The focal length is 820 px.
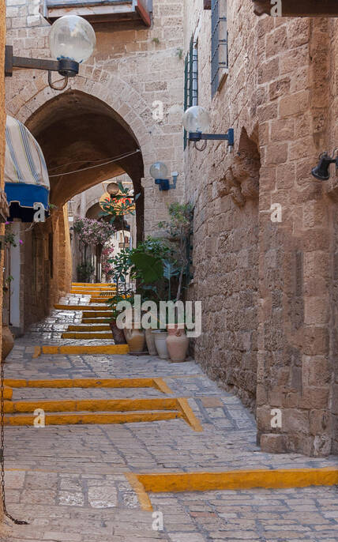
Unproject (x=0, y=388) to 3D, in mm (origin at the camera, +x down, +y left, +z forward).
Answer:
(765, 1101, 5300)

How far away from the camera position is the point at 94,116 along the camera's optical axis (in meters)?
18.4

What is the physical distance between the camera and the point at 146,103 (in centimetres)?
1607

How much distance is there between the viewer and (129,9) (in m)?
15.7

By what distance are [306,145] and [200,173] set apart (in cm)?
521

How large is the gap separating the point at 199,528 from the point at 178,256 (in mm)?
9239

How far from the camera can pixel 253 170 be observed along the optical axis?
32.8ft

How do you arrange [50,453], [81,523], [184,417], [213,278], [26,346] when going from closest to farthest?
[81,523] < [50,453] < [184,417] < [213,278] < [26,346]

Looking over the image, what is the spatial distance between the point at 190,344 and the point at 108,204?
6338 millimetres

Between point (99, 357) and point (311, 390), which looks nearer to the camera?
point (311, 390)

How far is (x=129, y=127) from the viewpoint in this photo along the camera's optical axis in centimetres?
1628

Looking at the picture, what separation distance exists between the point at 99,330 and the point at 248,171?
7.58 metres

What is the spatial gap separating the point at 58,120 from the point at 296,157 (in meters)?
10.6

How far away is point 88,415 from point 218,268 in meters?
3.30

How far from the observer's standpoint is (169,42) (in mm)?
16253

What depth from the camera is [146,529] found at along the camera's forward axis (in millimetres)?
5497

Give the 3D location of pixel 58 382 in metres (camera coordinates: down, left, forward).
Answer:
(1.53, 1.51, 11.13)

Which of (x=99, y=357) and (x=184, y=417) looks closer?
(x=184, y=417)

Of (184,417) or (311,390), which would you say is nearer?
(311,390)

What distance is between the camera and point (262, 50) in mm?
8993

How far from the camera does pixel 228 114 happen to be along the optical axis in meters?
11.2

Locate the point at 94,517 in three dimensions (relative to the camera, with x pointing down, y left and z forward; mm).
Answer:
(1729, 525, 5638)

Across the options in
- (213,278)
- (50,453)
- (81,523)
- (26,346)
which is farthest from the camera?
(26,346)
